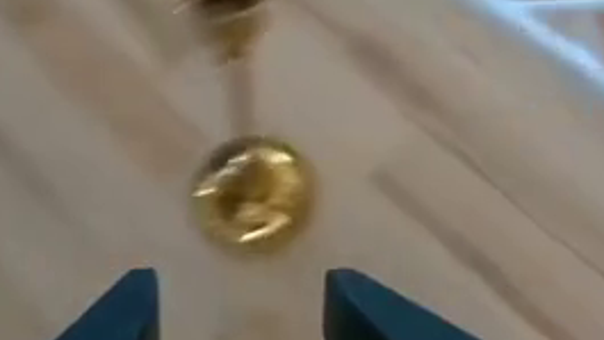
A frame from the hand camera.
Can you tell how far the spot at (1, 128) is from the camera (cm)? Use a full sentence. The range from the camera to the spot at (1, 128) is 43.3 centimetres.
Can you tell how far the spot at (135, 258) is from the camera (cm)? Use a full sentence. The range from the camera to the spot at (135, 258) is 40.1 centimetres.
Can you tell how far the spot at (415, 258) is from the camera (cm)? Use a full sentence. The range from the camera to the spot at (415, 258) is 40.1 centimetres.
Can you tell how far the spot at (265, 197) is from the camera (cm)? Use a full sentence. The range from the camera to the spot at (265, 197) is 40.8 centimetres.
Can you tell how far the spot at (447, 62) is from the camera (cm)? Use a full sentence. The range from the camera to the spot at (447, 62) is 44.8 centimetres.
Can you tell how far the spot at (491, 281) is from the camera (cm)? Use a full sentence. The range from the camera to the spot at (491, 281) is 39.7 centimetres.
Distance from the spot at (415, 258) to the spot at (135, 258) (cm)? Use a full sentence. In the real scene, the spot at (135, 258) and the spot at (415, 258) are separated by 14.9 centimetres, point to point.
